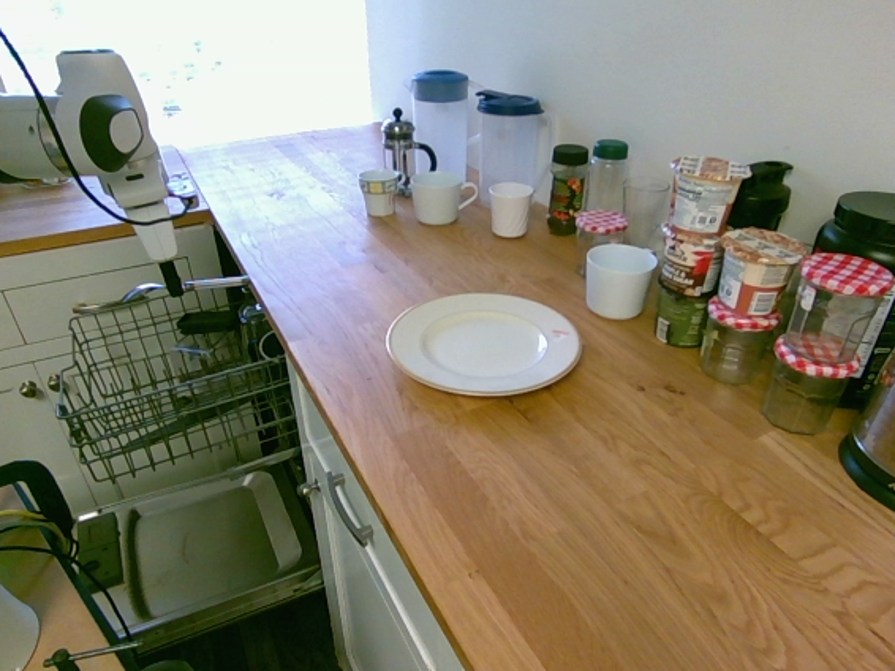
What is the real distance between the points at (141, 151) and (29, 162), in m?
0.14
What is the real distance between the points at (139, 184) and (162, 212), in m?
0.04
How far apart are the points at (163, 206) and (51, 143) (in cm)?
14.5
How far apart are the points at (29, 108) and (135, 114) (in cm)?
11.2
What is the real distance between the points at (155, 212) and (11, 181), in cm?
16.0
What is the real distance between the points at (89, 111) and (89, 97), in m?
0.02
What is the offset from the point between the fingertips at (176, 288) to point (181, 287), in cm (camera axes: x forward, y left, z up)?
-0.8, -1.1, 0.2
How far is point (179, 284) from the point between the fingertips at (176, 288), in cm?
1.8
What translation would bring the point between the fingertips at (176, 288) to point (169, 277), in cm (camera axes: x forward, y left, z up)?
-2.8, -0.3, 1.4
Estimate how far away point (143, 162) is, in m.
0.82
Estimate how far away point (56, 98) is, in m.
0.70
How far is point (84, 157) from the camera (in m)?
0.71
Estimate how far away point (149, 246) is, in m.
0.82
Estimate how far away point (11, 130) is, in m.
0.69
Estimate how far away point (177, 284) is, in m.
0.96
